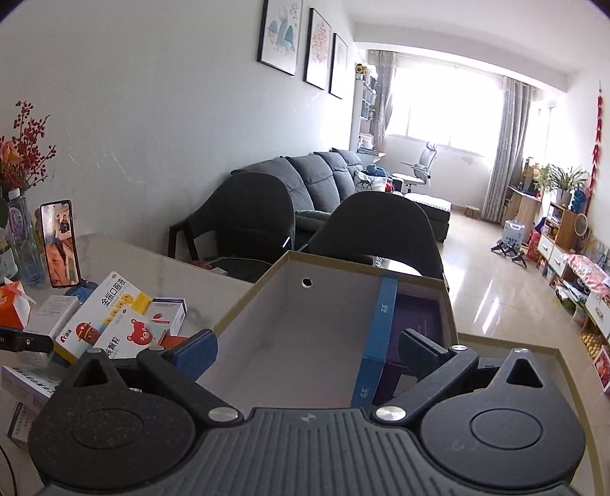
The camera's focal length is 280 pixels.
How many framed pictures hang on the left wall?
Three
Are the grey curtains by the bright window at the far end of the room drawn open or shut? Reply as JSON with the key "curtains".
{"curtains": "open"}
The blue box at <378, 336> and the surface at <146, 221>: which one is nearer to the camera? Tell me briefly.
Going with the blue box at <378, 336>.
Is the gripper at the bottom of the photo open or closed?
Open
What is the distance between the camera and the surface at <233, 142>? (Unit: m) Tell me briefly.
Roughly 1.356 meters.
